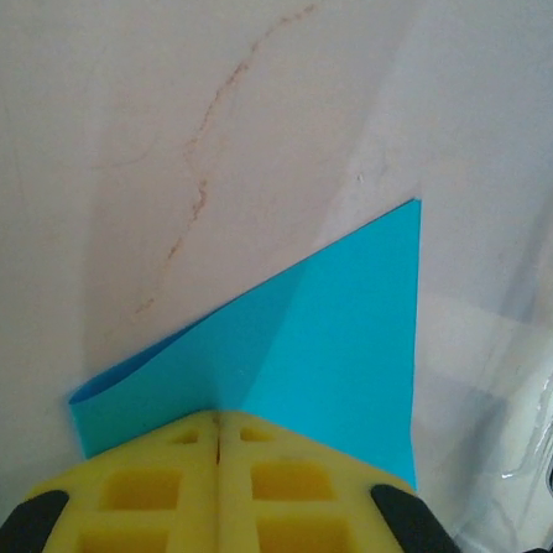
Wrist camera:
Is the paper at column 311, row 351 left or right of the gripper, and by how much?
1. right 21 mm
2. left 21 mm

1. right 21 mm

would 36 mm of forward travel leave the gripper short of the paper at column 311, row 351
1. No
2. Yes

1. No

